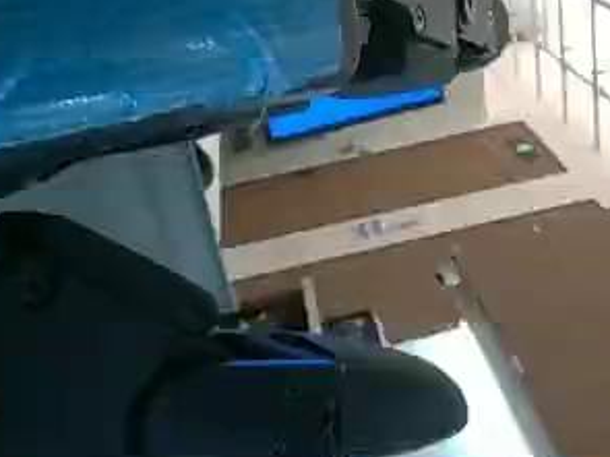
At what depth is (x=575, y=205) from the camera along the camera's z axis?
13.206 feet

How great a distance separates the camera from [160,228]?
3.750 feet

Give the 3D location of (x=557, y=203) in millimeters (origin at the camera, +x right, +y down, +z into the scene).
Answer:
(1304, -128, 4112)

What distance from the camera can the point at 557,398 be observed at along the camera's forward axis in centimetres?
296.4

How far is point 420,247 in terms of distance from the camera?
394.5cm

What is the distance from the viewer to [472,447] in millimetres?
2920

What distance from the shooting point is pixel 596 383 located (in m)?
2.982

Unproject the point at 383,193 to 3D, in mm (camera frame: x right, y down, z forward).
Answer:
(441, -192, 4497)

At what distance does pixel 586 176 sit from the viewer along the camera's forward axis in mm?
4310

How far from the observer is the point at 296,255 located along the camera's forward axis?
4.119 metres

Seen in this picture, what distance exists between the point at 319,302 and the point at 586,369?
1.239 m

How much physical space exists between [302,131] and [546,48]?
3965mm

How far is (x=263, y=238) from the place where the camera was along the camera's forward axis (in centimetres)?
430.6

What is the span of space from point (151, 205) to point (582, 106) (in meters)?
4.253

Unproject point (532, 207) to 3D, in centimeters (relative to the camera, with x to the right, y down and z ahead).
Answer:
(117.2, -10.6, 410.6)
